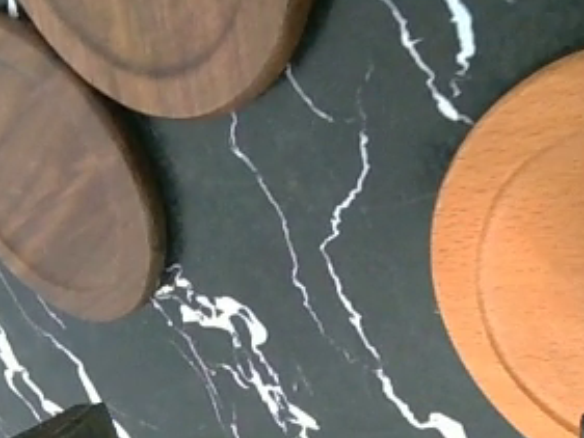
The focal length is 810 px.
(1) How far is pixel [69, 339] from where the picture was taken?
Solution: Somewhere near 27.8 cm.
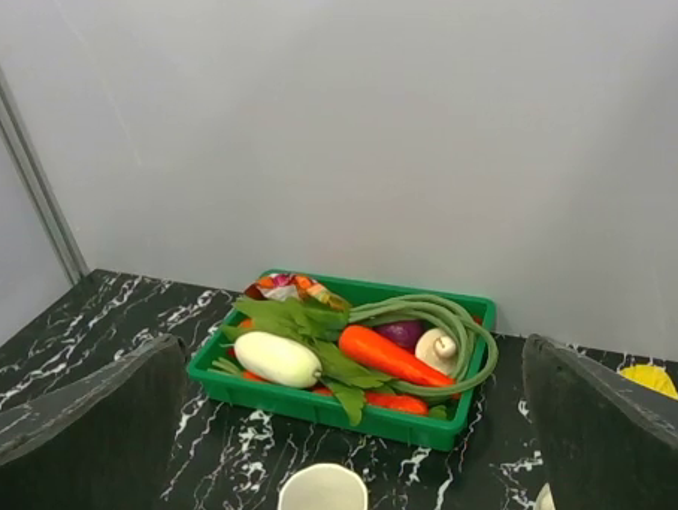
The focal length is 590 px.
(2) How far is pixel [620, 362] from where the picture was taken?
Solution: Somewhere near 78.1 cm.
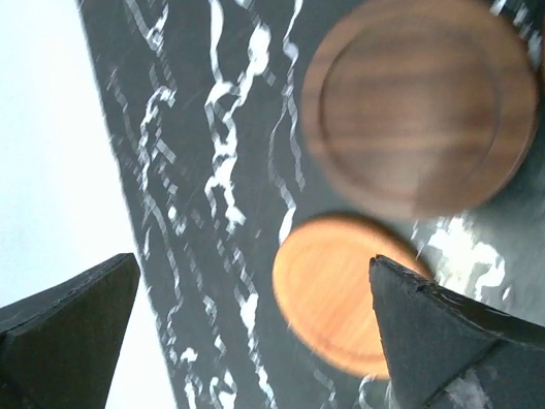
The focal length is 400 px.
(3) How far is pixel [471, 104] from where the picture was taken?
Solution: Somewhere near 14.3 cm.
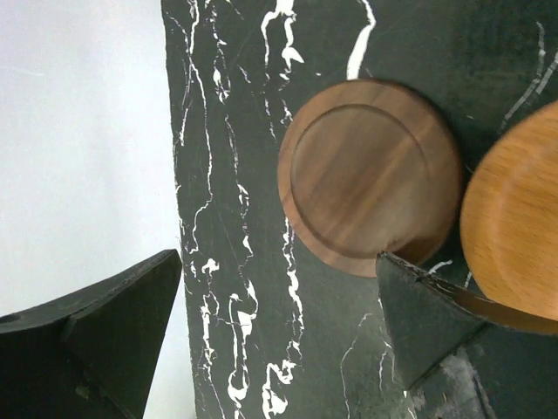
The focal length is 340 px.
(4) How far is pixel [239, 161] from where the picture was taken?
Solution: Somewhere near 20.9 cm.
